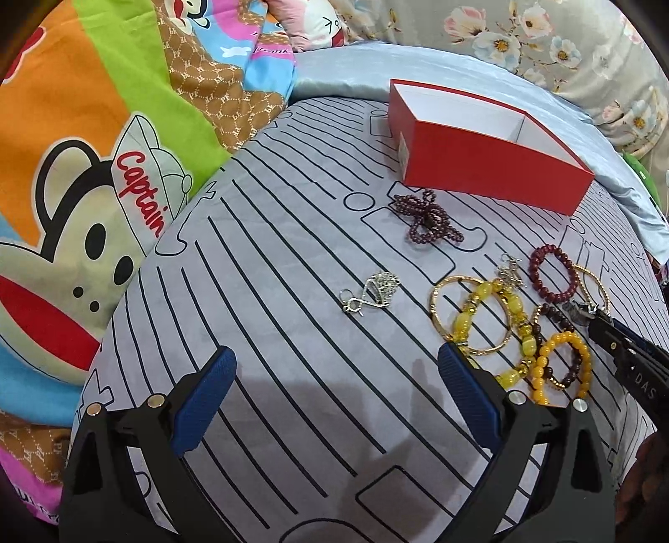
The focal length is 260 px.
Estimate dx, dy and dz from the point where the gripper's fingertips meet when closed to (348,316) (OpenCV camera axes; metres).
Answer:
(0.008, -0.008, 0.018)

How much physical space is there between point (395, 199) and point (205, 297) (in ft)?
0.53

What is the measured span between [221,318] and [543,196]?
315 mm

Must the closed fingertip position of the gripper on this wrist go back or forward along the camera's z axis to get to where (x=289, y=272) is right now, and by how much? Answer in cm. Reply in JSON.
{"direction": "forward", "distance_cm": 3.5}

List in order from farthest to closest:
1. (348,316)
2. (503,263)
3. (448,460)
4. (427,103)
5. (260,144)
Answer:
(427,103) → (260,144) → (503,263) → (348,316) → (448,460)

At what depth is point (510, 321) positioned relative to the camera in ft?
0.46

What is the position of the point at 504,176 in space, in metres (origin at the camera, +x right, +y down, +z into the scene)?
(0.157, -0.087, 0.188)

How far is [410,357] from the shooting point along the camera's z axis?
0.440 ft

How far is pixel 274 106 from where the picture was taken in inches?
13.66

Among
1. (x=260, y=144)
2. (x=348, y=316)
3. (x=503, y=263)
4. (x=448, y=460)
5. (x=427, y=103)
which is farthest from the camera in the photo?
(x=427, y=103)

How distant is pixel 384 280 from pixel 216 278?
0.368ft

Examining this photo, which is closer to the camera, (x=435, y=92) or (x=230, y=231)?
(x=230, y=231)

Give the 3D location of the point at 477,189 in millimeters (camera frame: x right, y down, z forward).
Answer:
(135, -78, 208)

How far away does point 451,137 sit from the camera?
0.17 m

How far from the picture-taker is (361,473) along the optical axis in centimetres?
9.8

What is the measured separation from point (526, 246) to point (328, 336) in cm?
18.6

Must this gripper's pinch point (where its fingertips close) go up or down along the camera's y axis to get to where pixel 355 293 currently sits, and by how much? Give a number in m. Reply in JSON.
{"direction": "up", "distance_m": 0.021}

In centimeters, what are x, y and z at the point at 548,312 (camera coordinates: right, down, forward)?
(15.9, 3.1, 14.1)

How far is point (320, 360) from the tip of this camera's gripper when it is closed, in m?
0.02

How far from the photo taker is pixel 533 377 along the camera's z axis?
114 millimetres

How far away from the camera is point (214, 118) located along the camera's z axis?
0.30m

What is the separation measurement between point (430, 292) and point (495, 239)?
87mm

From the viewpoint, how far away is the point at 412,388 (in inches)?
4.87

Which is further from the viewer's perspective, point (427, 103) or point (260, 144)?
point (427, 103)

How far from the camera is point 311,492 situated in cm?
9.1

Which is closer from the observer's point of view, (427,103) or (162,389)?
(162,389)

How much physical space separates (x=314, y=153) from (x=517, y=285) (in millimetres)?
229
